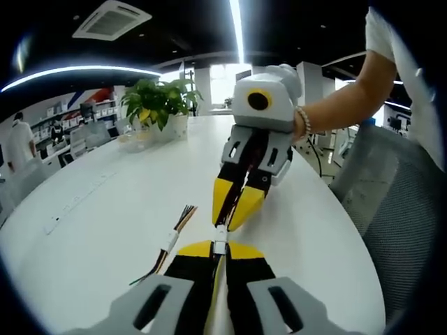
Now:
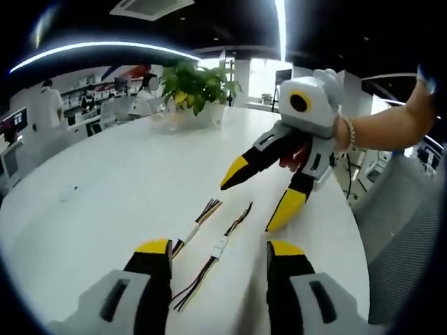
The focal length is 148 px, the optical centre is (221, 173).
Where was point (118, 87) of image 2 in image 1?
[84, 114]
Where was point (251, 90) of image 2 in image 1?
[213, 97]
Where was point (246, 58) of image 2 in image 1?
[205, 67]
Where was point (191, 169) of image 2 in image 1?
[163, 182]
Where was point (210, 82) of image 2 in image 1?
[171, 95]
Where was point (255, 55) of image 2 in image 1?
[214, 62]
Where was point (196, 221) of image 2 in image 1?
[175, 229]
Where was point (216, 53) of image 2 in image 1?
[176, 66]
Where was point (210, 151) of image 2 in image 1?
[179, 162]
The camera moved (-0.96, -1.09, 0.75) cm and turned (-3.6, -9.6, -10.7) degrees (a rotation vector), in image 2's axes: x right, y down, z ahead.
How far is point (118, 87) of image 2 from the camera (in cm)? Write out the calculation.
In image 1: (84, 114)
Lens distortion: too large to triangulate
Depth ≈ 260.7 cm
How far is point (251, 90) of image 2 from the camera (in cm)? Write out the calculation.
In image 1: (213, 97)
Lens distortion: too large to triangulate
Depth ≈ 468.8 cm
